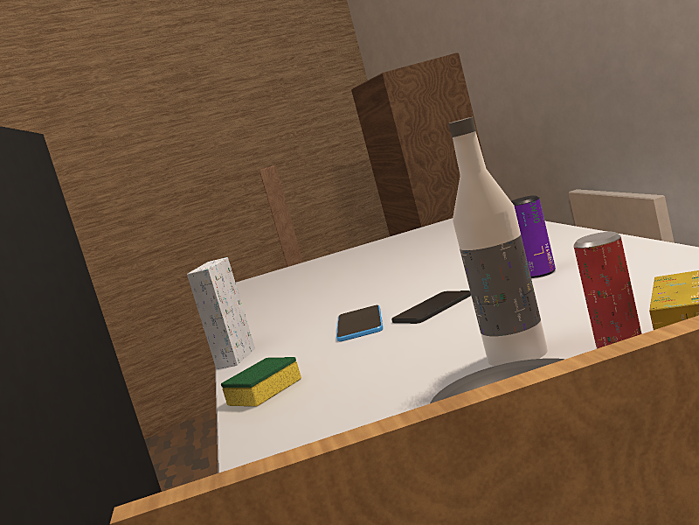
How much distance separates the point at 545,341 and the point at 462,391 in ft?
0.52

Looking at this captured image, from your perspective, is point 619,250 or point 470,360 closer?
point 619,250

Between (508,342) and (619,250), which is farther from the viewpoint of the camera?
(508,342)

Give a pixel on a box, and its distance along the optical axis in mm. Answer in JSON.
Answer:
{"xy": [221, 312], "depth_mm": 1298}

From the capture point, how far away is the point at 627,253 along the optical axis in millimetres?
1346

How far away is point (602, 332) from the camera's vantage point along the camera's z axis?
911mm

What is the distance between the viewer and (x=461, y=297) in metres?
1.33

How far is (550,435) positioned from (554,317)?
69.7 cm

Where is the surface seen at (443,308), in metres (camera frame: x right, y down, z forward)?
(0.154, 0.075, 1.299)

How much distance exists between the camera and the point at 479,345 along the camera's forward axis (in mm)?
1077

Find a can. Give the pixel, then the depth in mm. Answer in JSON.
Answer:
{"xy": [534, 235], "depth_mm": 1329}

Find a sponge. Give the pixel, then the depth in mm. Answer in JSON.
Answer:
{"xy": [261, 381], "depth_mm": 1085}

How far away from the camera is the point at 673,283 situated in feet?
2.80

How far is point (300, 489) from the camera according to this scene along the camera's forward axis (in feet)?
1.36

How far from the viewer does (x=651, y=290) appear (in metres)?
1.11

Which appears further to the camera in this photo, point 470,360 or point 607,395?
point 470,360

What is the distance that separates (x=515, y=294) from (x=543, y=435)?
0.52 m

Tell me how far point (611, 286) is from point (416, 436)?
54.1 cm

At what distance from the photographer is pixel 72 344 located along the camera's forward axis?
170.8cm

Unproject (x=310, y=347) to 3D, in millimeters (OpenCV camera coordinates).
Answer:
(-64, 140, 1299)
